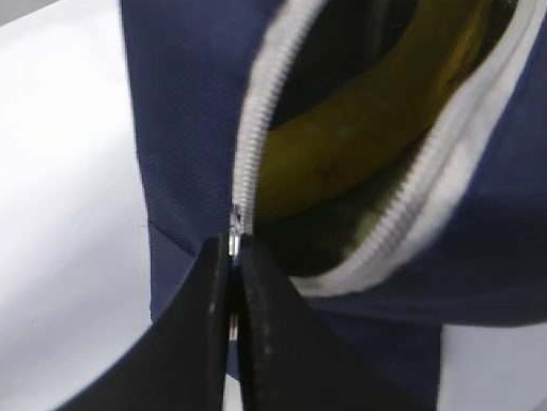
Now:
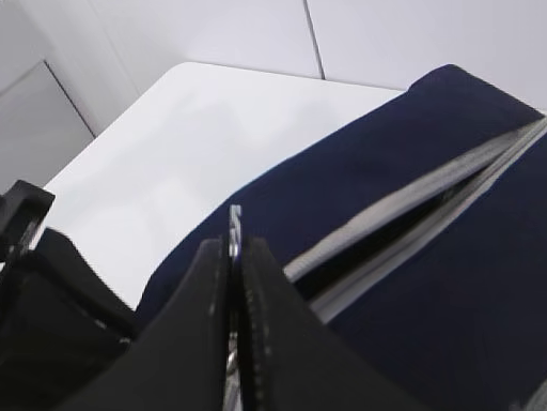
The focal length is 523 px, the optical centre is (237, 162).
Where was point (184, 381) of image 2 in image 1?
on the gripper
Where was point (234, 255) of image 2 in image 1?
on the gripper
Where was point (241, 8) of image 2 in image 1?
out of view
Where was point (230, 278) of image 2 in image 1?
on the gripper
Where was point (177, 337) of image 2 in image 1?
on the gripper
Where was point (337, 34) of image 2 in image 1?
out of view
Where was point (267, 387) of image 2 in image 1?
on the gripper
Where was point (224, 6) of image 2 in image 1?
out of view
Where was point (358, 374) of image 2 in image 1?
on the gripper
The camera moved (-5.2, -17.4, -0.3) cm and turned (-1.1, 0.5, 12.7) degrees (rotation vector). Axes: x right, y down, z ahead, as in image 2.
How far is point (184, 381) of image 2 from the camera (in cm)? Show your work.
Match in image 1: it moves with the camera, so can't triangulate
Depth by eye ≈ 6.7 cm
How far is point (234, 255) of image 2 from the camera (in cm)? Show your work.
Match in image 1: it moves with the camera, so can't triangulate
Depth by eye ≈ 10.8 cm
